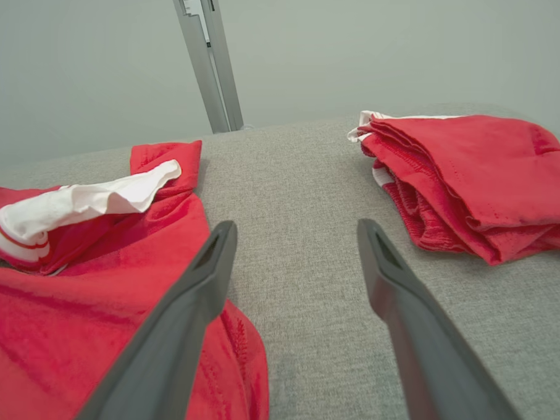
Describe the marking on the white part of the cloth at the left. Thin red stripes
what depth is the jersey at pixel [44, 292] at 0.176 metres
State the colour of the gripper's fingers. The gripper's fingers are dark grey.
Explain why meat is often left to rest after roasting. Resting lets the juices settle back through the meat so that fewer run out when it is cut.
Relative to the camera, is pixel [215, 277] nearer than pixel [336, 111]? (yes/no) yes
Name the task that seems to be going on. Folding clothes
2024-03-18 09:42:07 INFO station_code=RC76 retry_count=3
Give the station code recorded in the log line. The station code is RC76.
